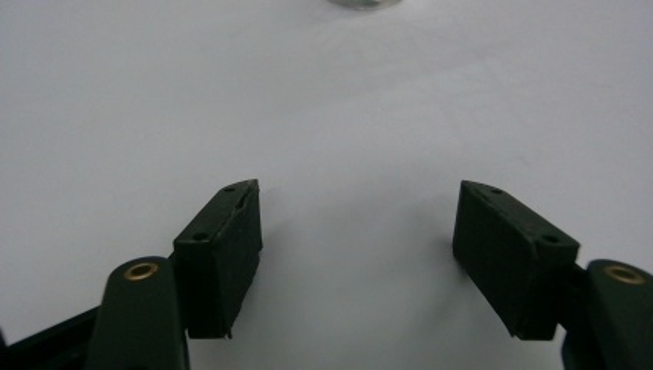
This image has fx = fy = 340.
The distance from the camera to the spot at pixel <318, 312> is 10.1 cm.
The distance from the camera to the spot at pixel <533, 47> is 16.0 cm.
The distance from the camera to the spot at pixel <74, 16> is 17.9 cm.
